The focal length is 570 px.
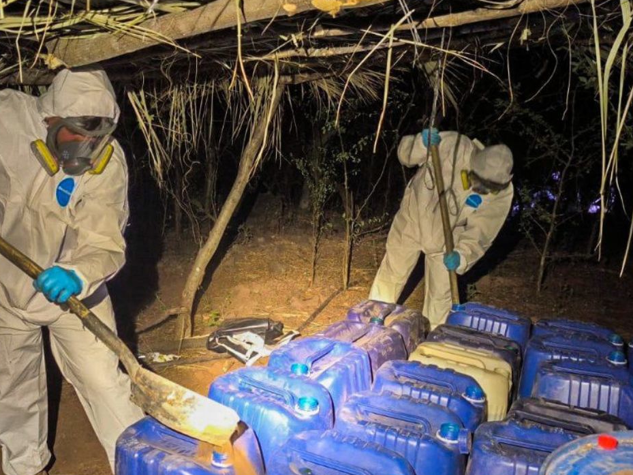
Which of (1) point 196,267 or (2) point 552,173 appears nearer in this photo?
(1) point 196,267

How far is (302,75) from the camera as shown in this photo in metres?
3.74

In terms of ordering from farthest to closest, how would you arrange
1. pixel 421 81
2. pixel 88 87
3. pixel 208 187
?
1. pixel 208 187
2. pixel 421 81
3. pixel 88 87

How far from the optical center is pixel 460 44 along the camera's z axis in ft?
9.32

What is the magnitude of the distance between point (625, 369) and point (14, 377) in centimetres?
333

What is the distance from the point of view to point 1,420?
308 centimetres

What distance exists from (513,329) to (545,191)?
5085 mm

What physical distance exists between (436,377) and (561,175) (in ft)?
15.2

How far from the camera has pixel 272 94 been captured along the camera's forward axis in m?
3.40

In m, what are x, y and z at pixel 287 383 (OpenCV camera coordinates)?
(-0.14, 0.69, 2.70)

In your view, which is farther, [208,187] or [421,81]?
[208,187]

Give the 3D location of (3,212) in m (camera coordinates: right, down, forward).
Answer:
(-1.67, -0.13, 2.95)

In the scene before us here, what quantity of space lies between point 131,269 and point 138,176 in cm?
166

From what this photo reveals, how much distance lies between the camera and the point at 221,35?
8.25ft

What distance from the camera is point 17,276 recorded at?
115 inches

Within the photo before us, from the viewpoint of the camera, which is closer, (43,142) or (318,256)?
(43,142)

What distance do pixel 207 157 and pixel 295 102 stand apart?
77.4 inches

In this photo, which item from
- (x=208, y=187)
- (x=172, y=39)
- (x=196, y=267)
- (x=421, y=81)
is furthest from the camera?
(x=208, y=187)

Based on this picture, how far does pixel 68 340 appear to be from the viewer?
307 cm

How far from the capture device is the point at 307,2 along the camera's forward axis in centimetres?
197

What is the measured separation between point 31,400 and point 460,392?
2339mm

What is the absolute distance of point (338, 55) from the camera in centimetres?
296

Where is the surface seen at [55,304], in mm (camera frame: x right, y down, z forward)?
(-1373, 352, 2933)
